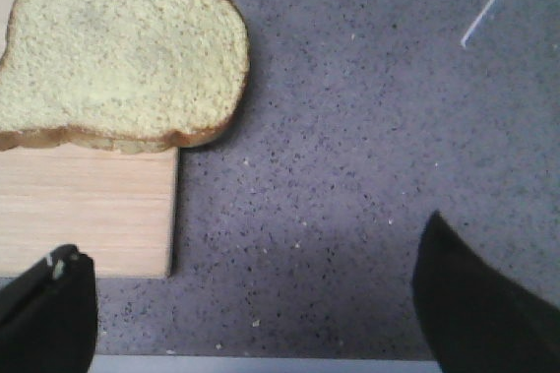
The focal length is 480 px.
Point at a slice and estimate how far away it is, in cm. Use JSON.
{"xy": [125, 65], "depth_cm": 28.4}
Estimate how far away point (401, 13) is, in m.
0.351
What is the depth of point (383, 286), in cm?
27.4
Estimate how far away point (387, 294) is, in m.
0.272
